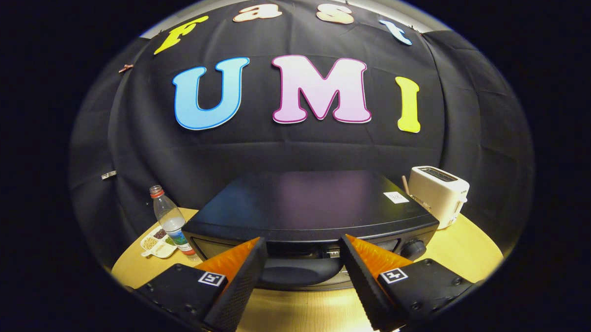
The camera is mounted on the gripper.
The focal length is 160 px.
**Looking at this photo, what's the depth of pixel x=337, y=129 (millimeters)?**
Relative to the camera, pixel x=337, y=129 sits at a depth of 538 millimeters.

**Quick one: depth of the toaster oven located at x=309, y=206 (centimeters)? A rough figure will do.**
In this image, the depth of the toaster oven located at x=309, y=206 is roughly 19 centimeters.

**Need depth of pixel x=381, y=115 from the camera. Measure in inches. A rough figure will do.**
The estimated depth of pixel x=381, y=115 from the camera is 21 inches.

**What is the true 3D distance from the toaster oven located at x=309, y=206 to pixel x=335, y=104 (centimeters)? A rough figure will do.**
The actual distance between the toaster oven located at x=309, y=206 and pixel x=335, y=104 is close to 46 centimeters.

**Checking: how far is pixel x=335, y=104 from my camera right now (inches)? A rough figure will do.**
The depth of pixel x=335, y=104 is 20 inches.

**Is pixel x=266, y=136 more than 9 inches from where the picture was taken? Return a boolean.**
true

